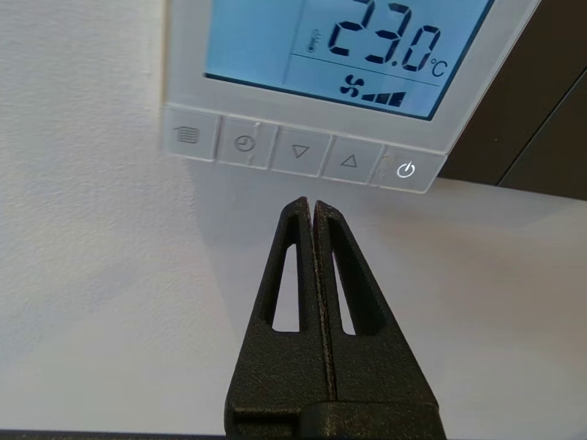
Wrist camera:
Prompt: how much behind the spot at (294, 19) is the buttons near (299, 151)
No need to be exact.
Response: 22mm

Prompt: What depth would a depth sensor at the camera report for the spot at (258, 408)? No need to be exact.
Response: 67mm

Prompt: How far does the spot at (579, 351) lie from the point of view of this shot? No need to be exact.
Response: 241mm

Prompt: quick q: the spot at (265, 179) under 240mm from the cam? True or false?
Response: True

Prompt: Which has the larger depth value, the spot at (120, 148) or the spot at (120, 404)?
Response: The spot at (120, 404)

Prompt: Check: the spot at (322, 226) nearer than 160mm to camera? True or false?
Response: True

